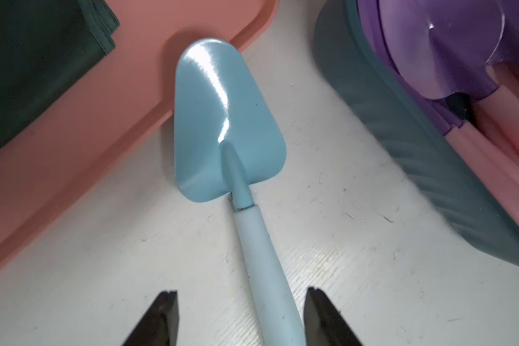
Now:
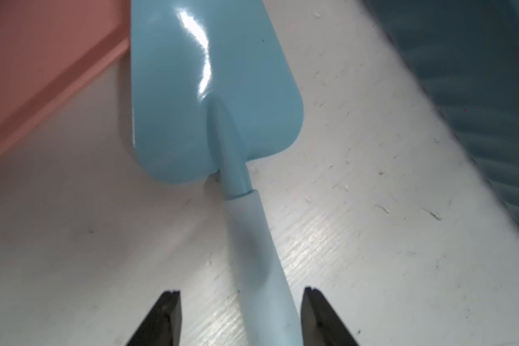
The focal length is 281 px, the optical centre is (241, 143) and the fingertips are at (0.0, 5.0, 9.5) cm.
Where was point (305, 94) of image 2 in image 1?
[286, 137]
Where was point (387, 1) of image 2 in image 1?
[335, 76]
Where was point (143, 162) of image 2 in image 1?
[181, 188]
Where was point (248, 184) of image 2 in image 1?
[251, 200]
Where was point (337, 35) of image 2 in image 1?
[305, 97]
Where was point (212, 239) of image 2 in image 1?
[228, 243]
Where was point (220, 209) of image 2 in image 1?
[232, 219]
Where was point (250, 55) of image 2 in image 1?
[249, 115]
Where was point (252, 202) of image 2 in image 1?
[255, 213]
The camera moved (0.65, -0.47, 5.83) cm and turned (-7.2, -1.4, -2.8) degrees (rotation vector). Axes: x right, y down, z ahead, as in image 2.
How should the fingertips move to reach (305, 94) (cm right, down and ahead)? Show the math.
Match in image 1: (286, 137)
Lens distortion: small, but non-square pixels can throw off triangulation
Depth by eye ≈ 13.3 cm
Right of the camera = (x − centre x) × depth / focal length = (305 − 241) × 13.3 / 281 = 3.0 cm
Down from the camera = (y − centre y) × depth / focal length = (94 − 143) × 13.3 / 281 = -2.3 cm
From the fingertips = (right, down, depth) − fingertips = (3.0, -2.3, 13.3) − (0.0, 5.0, 9.5) = (3.0, -7.3, 3.8) cm
Between the fingers? no
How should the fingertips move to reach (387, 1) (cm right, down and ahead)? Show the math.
Match in image 1: (335, 76)
Lens distortion: small
Corrected for the turn = (335, 76) rotated by (7.2, 1.4, 2.8) degrees = (351, 42)
Parallax in y = 42 − 1 = 41 px
Pixels from centre = 42 − 143 = -101 px
Depth = (focal length × move down − pixels from centre × move ahead) / parallax = (281 × (-0.47) − (-101) × 5.83) / 41 = (-132.07 − (-588.83)) / 41 = 456.76 / 41 = 11.1 cm
Right of the camera ≈ 5.8 cm
Down from the camera ≈ -5.3 cm
From the fingertips = (right, down, depth) − fingertips = (5.8, -5.3, 11.1) − (0.0, 5.0, 9.5) = (5.8, -10.3, 1.6) cm
Between the fingers? no
